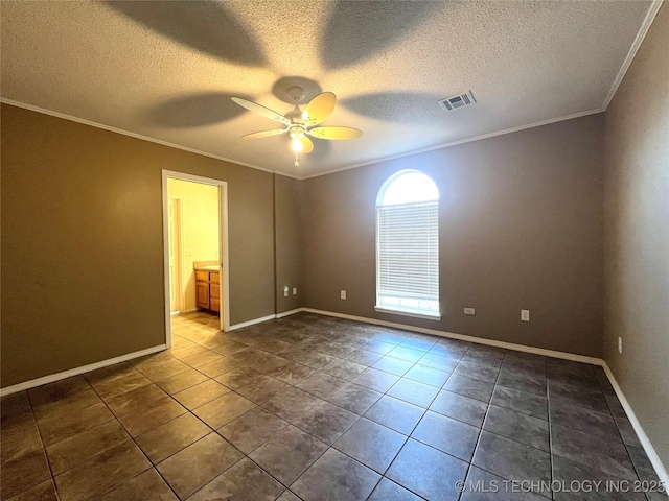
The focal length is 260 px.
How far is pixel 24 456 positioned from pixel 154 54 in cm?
264

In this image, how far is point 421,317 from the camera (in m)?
3.65

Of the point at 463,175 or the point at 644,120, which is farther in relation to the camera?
the point at 463,175

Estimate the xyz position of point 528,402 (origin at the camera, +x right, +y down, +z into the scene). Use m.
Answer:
(1.50, 1.18, 2.01)

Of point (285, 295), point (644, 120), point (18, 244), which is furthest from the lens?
point (285, 295)

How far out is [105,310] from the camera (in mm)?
2777

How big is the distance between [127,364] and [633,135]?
4921 millimetres

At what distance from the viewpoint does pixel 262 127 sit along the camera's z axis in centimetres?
286

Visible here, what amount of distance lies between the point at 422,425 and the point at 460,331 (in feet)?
6.22

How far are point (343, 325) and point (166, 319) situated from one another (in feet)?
7.89

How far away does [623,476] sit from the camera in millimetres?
1357

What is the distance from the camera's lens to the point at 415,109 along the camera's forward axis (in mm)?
2479

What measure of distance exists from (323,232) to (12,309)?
3.68m

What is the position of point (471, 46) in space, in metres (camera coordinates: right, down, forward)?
(0.89, -1.33, 1.69)

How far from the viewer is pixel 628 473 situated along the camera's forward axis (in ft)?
4.51

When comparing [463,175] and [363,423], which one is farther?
[463,175]

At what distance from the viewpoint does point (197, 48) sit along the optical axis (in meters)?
1.68

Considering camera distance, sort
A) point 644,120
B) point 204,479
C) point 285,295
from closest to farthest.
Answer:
point 204,479
point 644,120
point 285,295

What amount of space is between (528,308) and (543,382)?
90cm

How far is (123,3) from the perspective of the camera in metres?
1.37

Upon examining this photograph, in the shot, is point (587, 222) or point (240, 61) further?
point (587, 222)

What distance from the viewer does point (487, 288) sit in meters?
3.19

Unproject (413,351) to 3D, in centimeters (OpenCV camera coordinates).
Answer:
(92, 117, 303)
